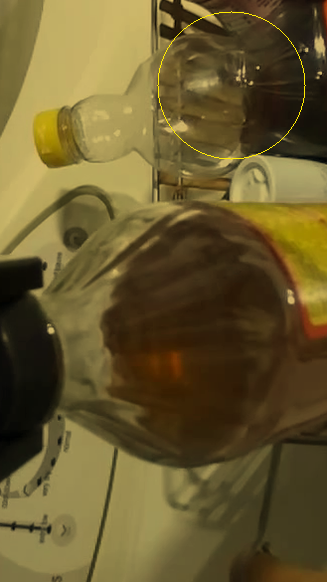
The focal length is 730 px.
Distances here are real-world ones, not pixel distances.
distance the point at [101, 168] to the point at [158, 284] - 13.3 inches
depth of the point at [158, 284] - 7.0 inches
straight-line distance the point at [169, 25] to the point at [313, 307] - 12.1 inches
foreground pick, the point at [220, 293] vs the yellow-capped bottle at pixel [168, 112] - the point at [220, 293]
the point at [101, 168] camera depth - 19.7 inches
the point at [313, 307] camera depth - 7.5 inches
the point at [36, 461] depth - 19.9 inches
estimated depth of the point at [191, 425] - 7.1 inches
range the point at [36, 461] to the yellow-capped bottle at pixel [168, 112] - 10.1 inches
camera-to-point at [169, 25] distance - 17.5 inches
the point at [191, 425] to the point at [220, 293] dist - 1.3 inches
